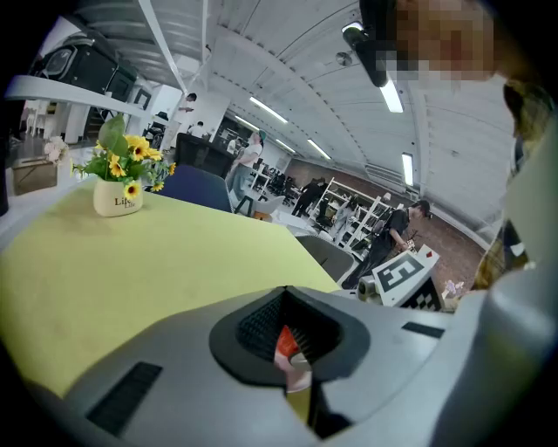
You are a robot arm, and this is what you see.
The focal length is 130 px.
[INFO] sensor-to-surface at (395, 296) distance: 0.102 metres
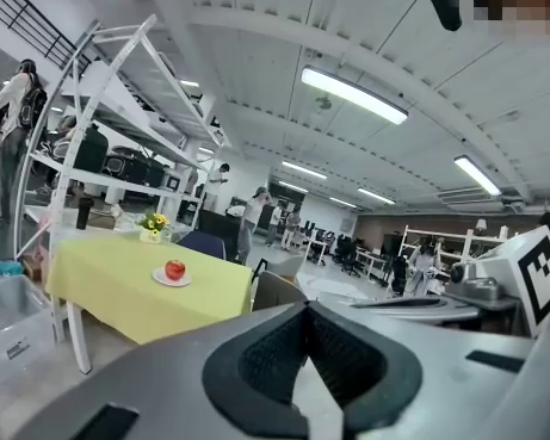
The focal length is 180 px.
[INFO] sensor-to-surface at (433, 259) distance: 2.003 metres
